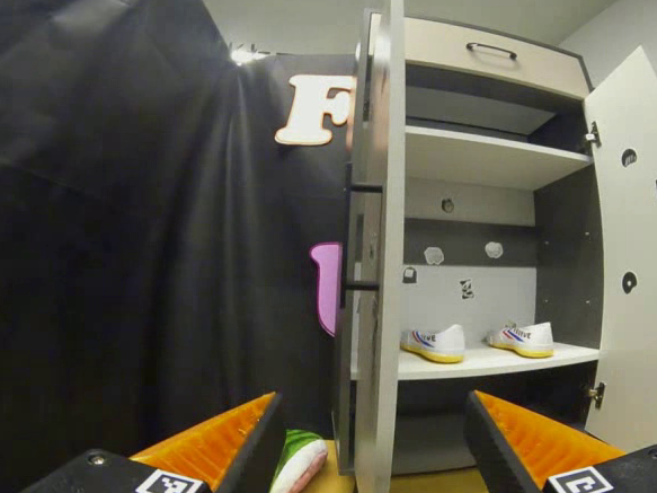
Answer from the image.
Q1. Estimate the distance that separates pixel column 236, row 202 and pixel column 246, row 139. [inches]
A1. about 9.1 in

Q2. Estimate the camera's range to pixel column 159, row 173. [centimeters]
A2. about 74.0 cm

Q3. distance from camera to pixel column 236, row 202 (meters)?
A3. about 0.993 m

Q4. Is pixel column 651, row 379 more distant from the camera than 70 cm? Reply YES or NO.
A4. NO

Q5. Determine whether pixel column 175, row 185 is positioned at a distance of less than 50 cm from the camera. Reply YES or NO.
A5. NO

